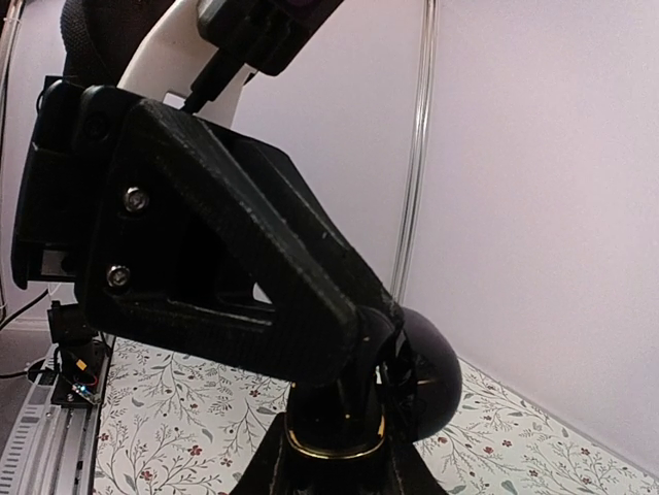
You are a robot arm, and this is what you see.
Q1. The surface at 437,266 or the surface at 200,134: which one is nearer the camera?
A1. surface at 200,134

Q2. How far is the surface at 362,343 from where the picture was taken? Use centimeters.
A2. 6.5

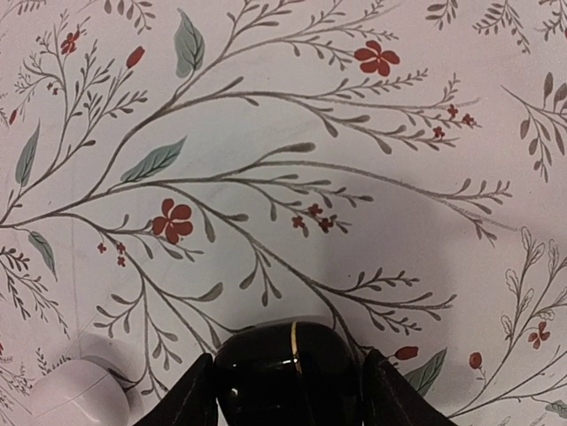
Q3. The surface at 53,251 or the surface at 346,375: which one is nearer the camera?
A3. surface at 346,375

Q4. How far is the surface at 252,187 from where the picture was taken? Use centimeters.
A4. 9.7

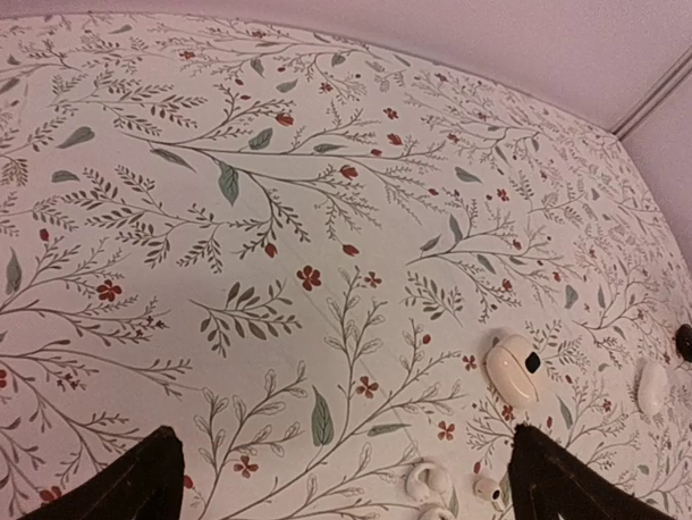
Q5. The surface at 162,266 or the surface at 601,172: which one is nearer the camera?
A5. surface at 162,266

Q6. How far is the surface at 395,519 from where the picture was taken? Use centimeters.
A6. 19.2

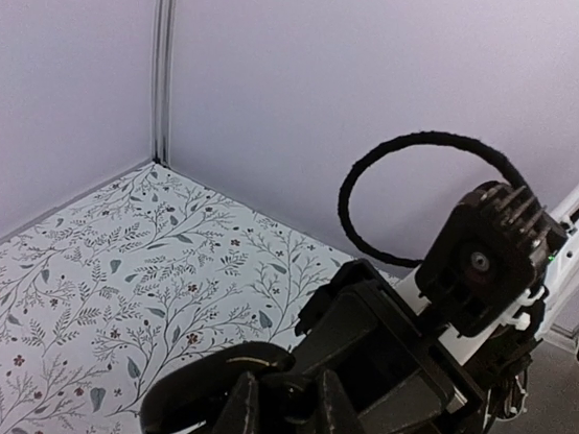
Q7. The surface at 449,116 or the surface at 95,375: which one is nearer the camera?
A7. surface at 95,375

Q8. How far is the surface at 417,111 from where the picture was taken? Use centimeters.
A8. 52.9

